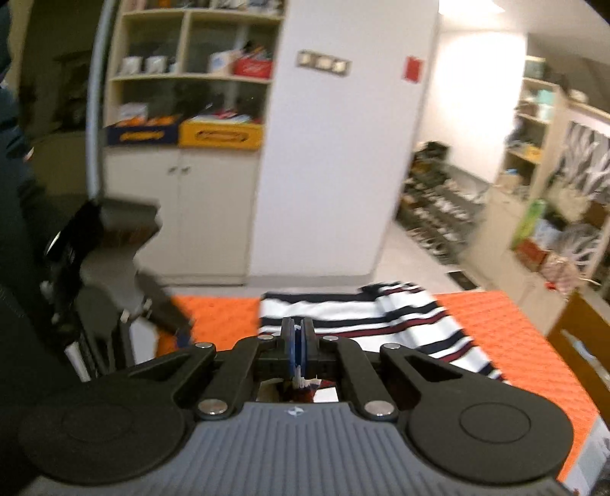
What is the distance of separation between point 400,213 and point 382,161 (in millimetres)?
1935

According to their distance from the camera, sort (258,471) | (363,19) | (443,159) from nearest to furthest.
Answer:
(258,471)
(363,19)
(443,159)

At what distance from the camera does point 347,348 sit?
9.1 centimetres

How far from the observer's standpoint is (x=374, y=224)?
5.716ft

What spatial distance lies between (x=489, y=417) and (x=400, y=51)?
174.3cm

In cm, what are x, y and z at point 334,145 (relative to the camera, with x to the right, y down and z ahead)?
(20.0, -60.1, 142.8)

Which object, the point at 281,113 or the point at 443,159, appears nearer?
the point at 281,113

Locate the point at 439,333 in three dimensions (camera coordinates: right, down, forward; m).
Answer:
(0.243, 0.128, 0.432)

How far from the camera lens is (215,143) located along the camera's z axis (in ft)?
4.459

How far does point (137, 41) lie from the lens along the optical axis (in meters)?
1.183

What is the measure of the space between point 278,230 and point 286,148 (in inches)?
18.64

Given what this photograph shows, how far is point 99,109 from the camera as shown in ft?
4.205

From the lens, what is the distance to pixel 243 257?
173.5 centimetres

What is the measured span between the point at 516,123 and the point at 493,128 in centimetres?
28.9

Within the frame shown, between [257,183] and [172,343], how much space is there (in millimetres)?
1245

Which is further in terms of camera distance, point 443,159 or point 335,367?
point 443,159

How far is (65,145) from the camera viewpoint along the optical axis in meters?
1.480

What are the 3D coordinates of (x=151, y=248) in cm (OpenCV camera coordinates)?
(-87.1, -6.1, 154.4)

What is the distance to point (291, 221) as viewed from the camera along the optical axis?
1.614 metres

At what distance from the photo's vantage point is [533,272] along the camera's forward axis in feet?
5.736

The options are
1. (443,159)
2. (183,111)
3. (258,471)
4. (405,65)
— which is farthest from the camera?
(443,159)

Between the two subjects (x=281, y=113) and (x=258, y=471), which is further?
(x=281, y=113)

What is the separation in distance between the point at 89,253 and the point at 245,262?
1.608m
